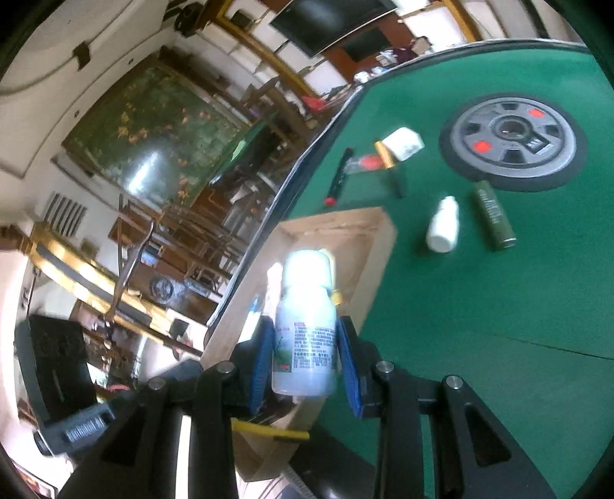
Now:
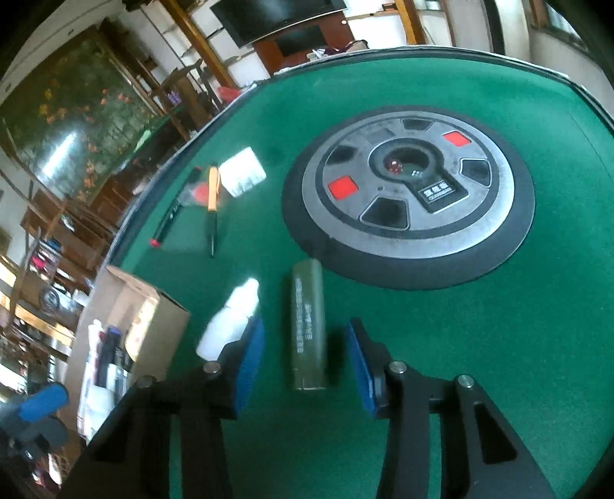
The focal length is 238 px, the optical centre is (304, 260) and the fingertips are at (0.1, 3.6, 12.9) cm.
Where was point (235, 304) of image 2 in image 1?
[447, 207]
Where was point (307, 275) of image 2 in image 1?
[484, 188]
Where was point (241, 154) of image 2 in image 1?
[399, 130]
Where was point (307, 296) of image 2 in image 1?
[489, 196]
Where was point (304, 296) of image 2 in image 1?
[487, 197]
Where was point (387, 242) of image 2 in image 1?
[517, 171]
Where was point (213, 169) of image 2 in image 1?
[378, 143]
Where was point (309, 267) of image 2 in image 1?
[483, 184]
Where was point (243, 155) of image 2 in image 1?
[401, 131]
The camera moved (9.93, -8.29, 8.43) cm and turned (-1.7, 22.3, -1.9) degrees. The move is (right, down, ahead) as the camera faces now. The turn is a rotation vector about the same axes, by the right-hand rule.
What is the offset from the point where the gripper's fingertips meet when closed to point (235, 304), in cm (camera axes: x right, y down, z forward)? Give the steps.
In image 1: (447, 207)
Lens distortion: too large to triangulate
Depth by eye: about 14.5 cm
Right of the camera: about -4.4 cm
Down from the camera: about 2.8 cm
From the fingertips = (right, down, depth) - fingertips = (-4.4, 2.8, 14.5) - (0.1, 3.6, 12.9) = (-4.5, -0.8, 1.6) cm
Is that point where the fingertips would close? no
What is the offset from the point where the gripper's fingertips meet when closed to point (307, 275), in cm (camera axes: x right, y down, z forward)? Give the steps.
In image 1: (484, 188)
Lens distortion: too large to triangulate
Depth by eye: about 14.7 cm
Right of the camera = (x - centre x) * depth / focal length = (307 - 304) * 14.7 / 238 = 0.2 cm
Down from the camera = (y - centre y) * depth / focal length = (275 - 260) * 14.7 / 238 = 0.9 cm
From the fingertips = (right, down, depth) - fingertips = (0.2, 0.9, 14.7) - (0.1, 3.6, 12.9) = (0.1, -2.7, 1.8) cm
Is that point where the fingertips would close? no
